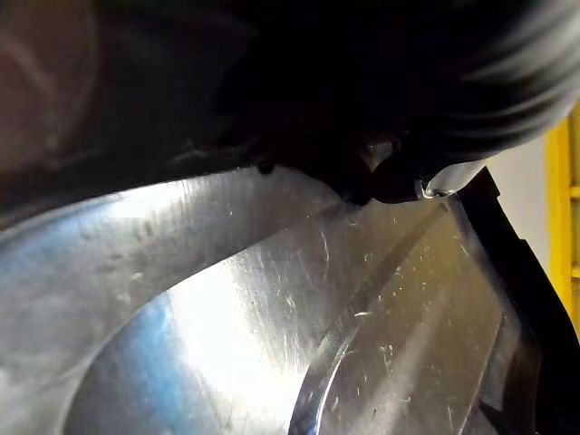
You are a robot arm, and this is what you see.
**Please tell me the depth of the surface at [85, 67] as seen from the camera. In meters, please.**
0.061 meters

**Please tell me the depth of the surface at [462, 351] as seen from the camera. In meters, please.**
0.127 meters

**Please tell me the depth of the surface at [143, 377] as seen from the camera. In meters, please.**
0.061 meters

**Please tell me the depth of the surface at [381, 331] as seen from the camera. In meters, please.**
0.097 meters

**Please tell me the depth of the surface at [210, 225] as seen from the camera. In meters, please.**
0.068 meters

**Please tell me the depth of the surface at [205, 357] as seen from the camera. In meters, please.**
0.063 meters

